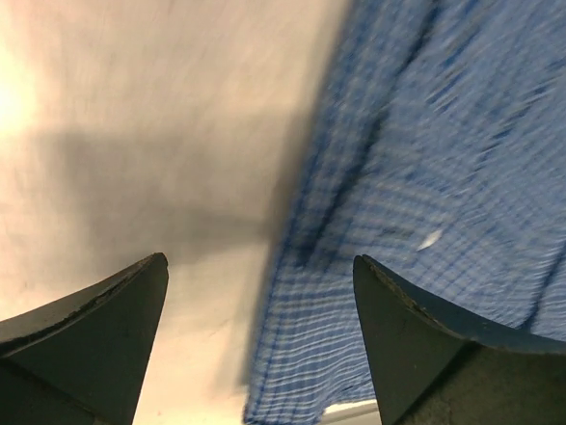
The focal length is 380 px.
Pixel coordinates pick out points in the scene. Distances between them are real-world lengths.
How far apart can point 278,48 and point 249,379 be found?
0.166 m

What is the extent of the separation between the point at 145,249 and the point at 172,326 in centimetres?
4.5

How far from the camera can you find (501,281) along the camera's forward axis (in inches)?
9.34

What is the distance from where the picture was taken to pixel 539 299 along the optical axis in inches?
10.34

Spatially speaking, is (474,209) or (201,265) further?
(474,209)

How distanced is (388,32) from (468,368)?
0.361 ft

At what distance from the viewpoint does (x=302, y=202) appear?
15.3cm

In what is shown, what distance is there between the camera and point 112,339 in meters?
0.097

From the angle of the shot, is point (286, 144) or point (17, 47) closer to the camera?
point (17, 47)

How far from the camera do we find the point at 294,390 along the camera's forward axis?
0.697 feet

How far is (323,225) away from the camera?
161mm

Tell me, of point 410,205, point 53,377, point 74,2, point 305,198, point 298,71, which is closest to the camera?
point 53,377

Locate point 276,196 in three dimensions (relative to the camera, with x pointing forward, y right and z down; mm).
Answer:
(149, -3, -6)

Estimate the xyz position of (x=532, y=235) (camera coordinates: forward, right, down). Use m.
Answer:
(0.221, 0.145, 0.013)

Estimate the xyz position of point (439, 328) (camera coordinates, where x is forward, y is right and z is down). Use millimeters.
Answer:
(77, 32, 24)

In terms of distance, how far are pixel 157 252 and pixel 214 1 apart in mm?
89

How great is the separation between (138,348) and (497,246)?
195mm

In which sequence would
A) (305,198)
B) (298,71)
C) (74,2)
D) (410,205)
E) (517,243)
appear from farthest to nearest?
(517,243) → (410,205) → (305,198) → (298,71) → (74,2)

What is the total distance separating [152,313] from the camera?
0.129 metres

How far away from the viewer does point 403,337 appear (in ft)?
0.305

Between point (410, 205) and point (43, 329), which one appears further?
point (410, 205)

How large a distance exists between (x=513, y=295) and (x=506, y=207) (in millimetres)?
83

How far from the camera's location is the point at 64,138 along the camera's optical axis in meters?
0.113
